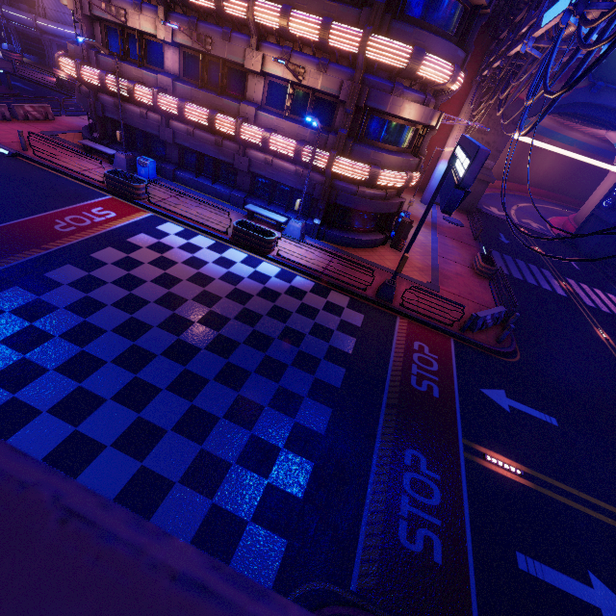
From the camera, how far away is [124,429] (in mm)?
7465

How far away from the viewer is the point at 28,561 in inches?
9.0

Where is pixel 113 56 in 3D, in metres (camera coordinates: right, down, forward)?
(-10.98, -14.17, 17.34)

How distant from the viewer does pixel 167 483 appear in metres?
6.82

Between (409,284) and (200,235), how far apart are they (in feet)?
37.3

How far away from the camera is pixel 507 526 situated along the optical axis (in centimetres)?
802

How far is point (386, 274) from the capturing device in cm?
1711

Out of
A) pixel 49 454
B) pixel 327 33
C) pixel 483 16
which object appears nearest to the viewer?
pixel 49 454

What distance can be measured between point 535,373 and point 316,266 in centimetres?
1115

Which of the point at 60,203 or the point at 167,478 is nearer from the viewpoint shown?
the point at 167,478

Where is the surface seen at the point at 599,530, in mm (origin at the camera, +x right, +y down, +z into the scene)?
(8102, 6200, 8570)

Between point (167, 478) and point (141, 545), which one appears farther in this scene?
point (167, 478)

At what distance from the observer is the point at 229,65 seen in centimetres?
1582

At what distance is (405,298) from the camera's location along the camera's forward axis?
613 inches

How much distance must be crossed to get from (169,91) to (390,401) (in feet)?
63.2

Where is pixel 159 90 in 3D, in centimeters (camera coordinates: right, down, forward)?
(-790, -1153, 1636)

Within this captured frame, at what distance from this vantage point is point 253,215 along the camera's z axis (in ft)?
60.0

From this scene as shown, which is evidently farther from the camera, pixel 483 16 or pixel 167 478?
pixel 483 16

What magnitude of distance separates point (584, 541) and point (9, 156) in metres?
29.4

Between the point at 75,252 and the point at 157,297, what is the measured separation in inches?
162

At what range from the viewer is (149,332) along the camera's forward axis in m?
9.98

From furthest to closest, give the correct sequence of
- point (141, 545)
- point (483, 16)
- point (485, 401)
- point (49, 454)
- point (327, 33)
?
point (483, 16)
point (327, 33)
point (485, 401)
point (49, 454)
point (141, 545)

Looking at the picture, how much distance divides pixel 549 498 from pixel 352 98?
1677 cm
